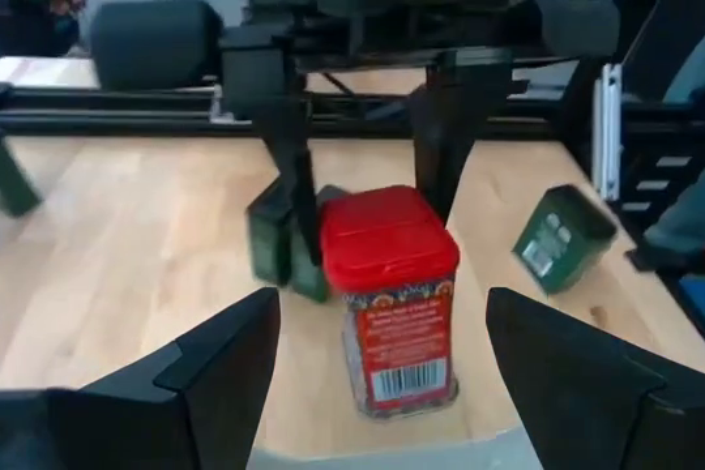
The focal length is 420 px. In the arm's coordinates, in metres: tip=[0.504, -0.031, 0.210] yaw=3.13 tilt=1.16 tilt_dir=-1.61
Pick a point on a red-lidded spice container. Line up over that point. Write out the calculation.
Red-lidded spice container: at (389, 248)
Spot straight below the gripper: below the image
Gap right in the image: about 0.008 m
Gap up in the image: about 0.040 m
Image right, in the arm's axes = (cos(yaw), sin(yaw)) = (cos(3.13), sin(3.13)) = (-1.000, 0.012)
Image up, in the arm's axes = (-sin(yaw), cos(yaw)) = (-0.012, -1.000)
Move = gap right * image right + gap up * image up = 0.008 * (-1.000, 0.012) + 0.040 * (-0.012, -1.000) = (-0.008, -0.040) m
New position = tip + move = (0.504, -0.031) + (-0.008, -0.040) = (0.496, -0.071) m
Length of the move = sqrt((-0.008)^2 + (-0.040)^2) = 0.041 m
Lined up to begin with (within 0.02 m)? 0.041 >= 0.02, so no
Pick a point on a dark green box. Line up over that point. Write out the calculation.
Dark green box: at (567, 236)
Spot straight below the gripper: below the image
Gap right in the image: about 0.184 m
Gap up in the image: about 0.186 m
Image right, in the arm's axes = (cos(yaw), sin(yaw)) = (cos(3.13), sin(3.13)) = (-1.000, 0.012)
Image up, in the arm's axes = (-sin(yaw), cos(yaw)) = (-0.012, -1.000)
Move = gap right * image right + gap up * image up = 0.184 * (-1.000, 0.012) + 0.186 * (-0.012, -1.000) = (-0.186, -0.184) m
New position = tip + move = (0.504, -0.031) + (-0.186, -0.184) = (0.318, -0.215) m
Length of the move = sqrt((-0.186)^2 + (-0.184)^2) = 0.262 m
Lined up to begin with (within 0.02 m)? 0.262 >= 0.02, so no
